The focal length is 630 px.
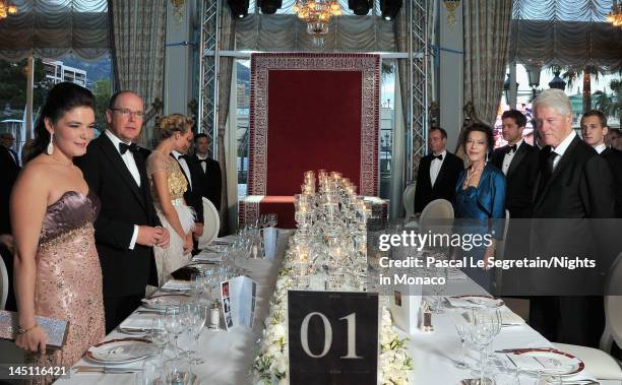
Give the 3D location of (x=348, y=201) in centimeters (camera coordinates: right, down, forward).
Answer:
(25, 6, 432)

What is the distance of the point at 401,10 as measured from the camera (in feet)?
31.0

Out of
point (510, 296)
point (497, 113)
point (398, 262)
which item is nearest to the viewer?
point (398, 262)

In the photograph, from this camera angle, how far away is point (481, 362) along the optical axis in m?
1.78

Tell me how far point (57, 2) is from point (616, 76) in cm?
833

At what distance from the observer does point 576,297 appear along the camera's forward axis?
3.07 meters

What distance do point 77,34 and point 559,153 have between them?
811cm

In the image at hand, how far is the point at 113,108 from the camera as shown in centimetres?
299

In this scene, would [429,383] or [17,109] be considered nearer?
[429,383]

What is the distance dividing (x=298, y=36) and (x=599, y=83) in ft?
14.9

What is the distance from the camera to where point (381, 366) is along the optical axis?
4.75 feet

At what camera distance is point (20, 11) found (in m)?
9.27

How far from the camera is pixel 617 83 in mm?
9203

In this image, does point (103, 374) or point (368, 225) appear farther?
point (368, 225)

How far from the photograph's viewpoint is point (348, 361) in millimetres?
1388

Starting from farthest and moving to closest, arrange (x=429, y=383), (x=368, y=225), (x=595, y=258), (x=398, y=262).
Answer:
(x=368, y=225) → (x=595, y=258) → (x=398, y=262) → (x=429, y=383)

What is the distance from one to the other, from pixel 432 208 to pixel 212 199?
3.65 meters

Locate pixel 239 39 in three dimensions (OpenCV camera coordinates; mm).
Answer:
(-1108, -2372, 9742)

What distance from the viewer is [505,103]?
31.5 ft

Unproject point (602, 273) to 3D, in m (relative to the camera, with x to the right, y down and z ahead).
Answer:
(1.56, 0.43, 3.37)

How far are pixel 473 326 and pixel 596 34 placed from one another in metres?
8.72

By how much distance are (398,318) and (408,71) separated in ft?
24.6
